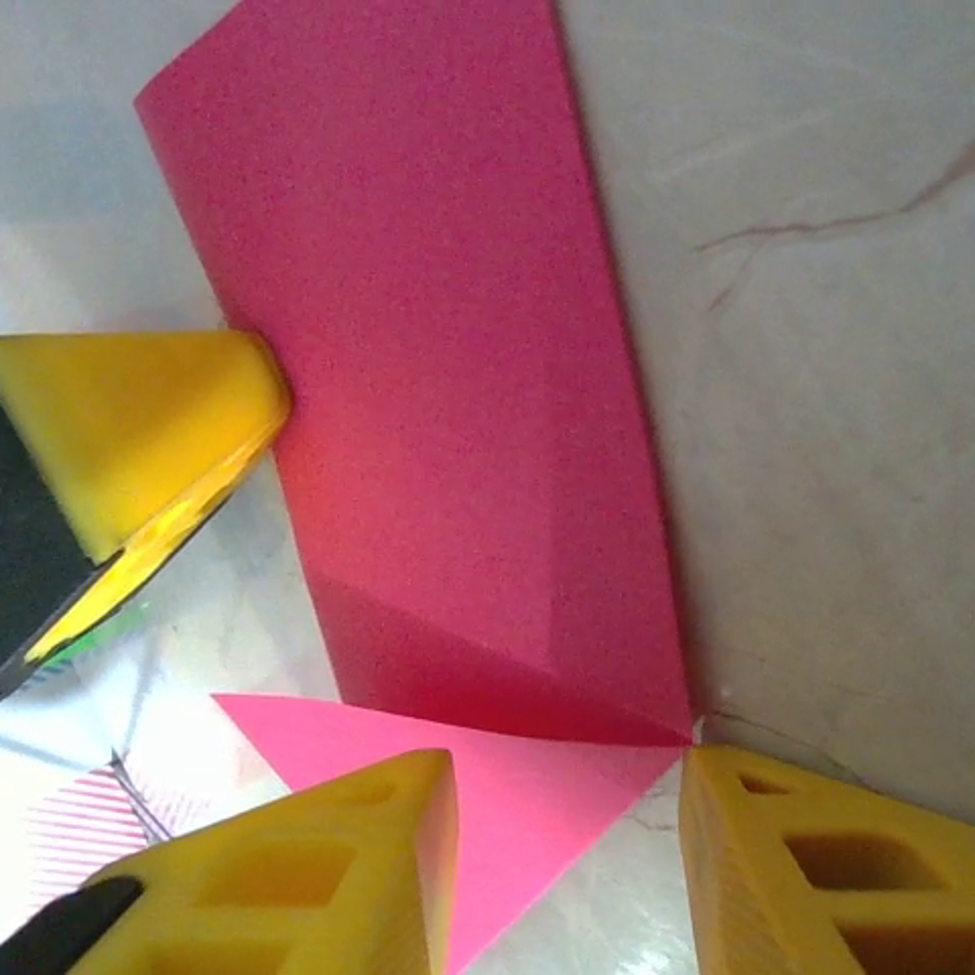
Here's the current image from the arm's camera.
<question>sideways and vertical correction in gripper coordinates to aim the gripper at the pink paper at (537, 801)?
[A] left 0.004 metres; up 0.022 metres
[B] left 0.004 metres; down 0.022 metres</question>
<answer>[B]</answer>
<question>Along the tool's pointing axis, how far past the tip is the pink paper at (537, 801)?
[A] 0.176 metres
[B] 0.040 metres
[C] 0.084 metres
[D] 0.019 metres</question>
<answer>[D]</answer>
